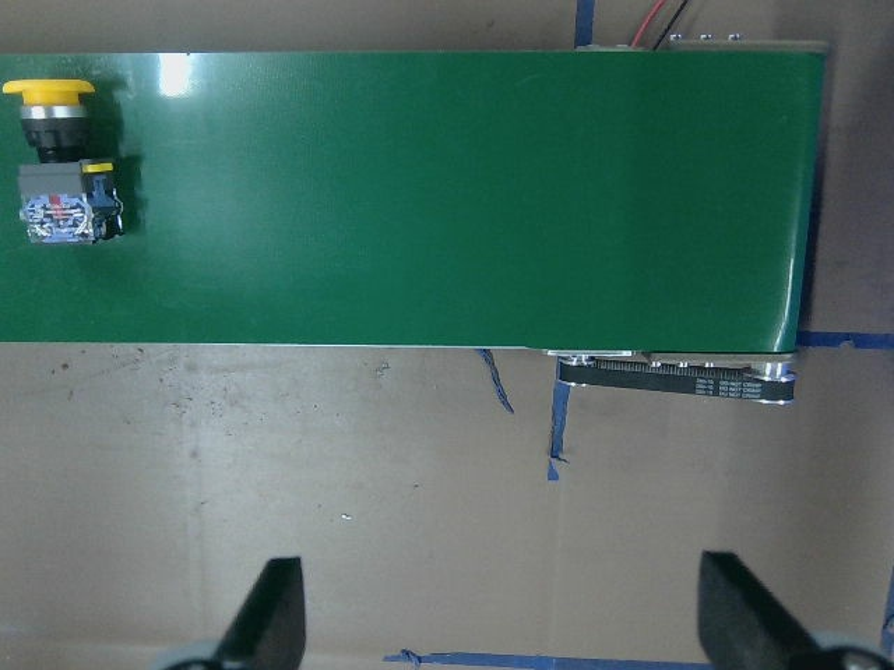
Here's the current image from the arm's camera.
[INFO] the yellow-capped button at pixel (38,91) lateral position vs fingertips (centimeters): left 21.1
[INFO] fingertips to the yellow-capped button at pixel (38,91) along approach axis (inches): 6.7
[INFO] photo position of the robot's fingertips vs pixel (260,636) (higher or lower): higher
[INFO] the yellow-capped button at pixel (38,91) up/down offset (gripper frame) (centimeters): up 15.8
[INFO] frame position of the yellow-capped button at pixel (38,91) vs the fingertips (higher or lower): higher
